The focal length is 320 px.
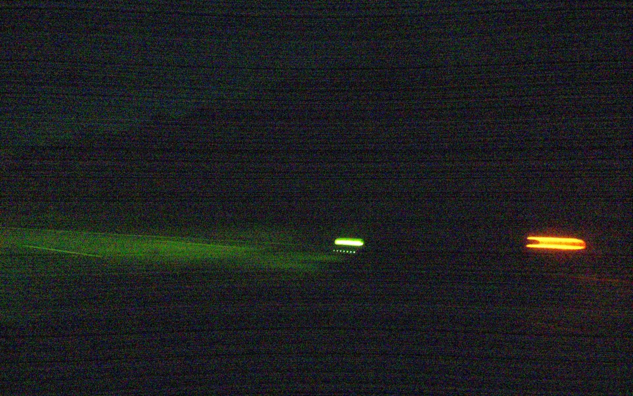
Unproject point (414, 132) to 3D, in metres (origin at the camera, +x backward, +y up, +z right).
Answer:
(-18.81, 4.01, 5.66)

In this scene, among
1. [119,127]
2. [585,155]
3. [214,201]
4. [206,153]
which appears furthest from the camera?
[119,127]

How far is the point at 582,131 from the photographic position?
57.3 feet

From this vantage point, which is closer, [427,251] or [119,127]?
[427,251]

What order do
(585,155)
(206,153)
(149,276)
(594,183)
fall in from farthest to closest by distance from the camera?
(206,153)
(585,155)
(594,183)
(149,276)

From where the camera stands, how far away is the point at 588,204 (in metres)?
14.0

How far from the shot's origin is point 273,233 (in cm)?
1668

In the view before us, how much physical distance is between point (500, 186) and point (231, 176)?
20.4 m

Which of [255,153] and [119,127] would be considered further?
[119,127]

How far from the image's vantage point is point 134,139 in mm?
36700

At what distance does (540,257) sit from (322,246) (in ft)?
26.7

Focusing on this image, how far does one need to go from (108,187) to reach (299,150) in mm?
25637

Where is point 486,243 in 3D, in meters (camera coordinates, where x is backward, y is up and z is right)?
(-6.07, -0.71, 3.17)

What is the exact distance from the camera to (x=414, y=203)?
59.5 feet

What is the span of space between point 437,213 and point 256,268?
1133cm

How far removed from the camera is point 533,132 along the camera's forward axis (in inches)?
743

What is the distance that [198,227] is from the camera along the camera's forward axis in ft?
64.7

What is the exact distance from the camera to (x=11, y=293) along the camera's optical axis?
5850mm

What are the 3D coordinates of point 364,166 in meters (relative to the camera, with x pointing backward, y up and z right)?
(-22.80, 2.53, 3.35)

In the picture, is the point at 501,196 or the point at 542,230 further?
the point at 501,196

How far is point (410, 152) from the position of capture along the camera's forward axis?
22143 mm

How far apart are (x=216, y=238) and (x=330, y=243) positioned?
635 cm

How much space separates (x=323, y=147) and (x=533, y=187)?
14.5 metres
